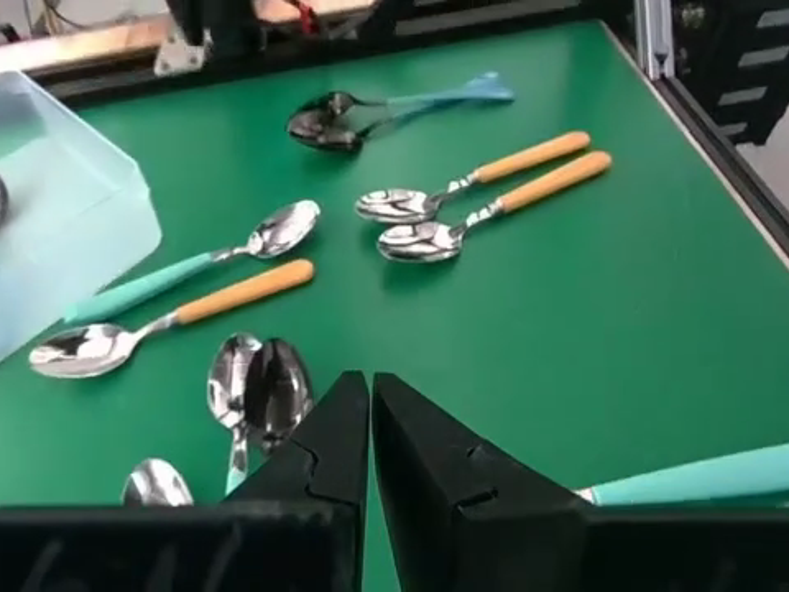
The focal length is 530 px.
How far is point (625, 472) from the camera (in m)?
0.262
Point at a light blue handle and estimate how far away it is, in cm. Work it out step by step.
Pixel: (127, 295)
Edge pixels: (66, 323), (212, 255)
Size in pixels = √((212 - 66)² + (323 - 255)²) = 161 px
Physical size ≈ 11.0 cm
Depth = focal length × physical size / size in pixels = 530 × 11.0 / 161 = 36.2 cm
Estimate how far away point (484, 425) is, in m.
0.288
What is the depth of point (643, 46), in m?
0.450
